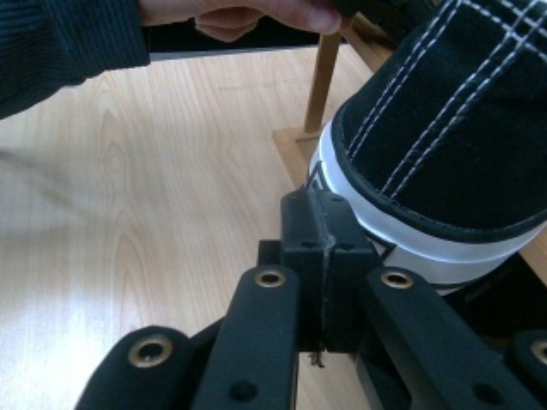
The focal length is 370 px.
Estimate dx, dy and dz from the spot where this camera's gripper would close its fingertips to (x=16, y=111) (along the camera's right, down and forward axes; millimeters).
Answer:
(-170, -65, 119)

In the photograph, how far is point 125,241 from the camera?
13.41 inches

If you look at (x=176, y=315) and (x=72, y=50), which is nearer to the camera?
(x=72, y=50)

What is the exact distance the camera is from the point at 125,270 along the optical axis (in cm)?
32.3

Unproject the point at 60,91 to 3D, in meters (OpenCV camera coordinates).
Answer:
(-0.264, -0.141, 0.459)

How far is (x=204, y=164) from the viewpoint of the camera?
1.335ft

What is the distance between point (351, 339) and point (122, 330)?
0.259 metres

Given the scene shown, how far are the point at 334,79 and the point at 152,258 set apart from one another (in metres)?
0.356

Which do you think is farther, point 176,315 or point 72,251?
point 72,251

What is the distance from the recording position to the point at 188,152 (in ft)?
1.363

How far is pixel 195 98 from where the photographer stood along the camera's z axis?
47.4 cm

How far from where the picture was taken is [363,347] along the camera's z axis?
8.1 centimetres

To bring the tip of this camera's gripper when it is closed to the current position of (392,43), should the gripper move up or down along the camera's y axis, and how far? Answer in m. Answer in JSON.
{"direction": "up", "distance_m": 0.102}

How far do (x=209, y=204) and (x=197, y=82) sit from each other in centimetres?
20.4

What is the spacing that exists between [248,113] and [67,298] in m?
0.286

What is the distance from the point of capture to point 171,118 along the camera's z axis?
1.469 feet

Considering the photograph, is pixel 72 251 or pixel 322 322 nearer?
pixel 322 322

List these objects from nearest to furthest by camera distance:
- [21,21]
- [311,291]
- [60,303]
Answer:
[311,291]
[21,21]
[60,303]

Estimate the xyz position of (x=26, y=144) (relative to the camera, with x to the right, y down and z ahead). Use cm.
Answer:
(-26.8, -6.6, 40.1)

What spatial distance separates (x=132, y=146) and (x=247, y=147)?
12.7 cm

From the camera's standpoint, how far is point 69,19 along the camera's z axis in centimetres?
18.7

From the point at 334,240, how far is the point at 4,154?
0.430m

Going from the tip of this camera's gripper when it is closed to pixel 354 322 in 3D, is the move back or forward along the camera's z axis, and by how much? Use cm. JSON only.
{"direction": "back", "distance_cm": 3.0}

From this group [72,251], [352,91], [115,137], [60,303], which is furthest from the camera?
[352,91]

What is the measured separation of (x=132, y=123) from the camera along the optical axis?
0.436 meters

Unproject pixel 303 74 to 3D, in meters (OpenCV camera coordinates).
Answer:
(0.043, -0.186, 0.529)

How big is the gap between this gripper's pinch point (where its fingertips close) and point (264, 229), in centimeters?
25.1
